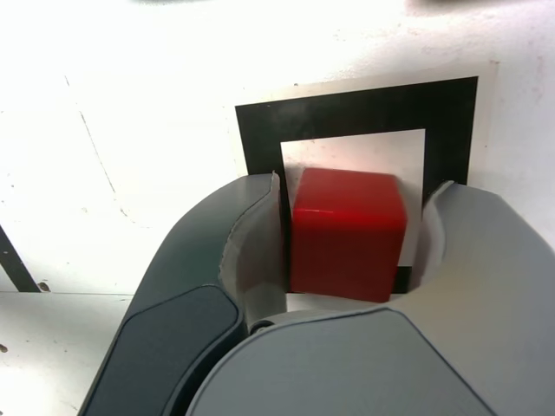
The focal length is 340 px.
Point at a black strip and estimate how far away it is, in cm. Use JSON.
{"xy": [16, 270], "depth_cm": 23.1}
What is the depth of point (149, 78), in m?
0.15
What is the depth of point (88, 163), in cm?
17.8
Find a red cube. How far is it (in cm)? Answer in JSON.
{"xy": [349, 216], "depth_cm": 12.0}
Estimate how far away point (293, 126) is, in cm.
14.9
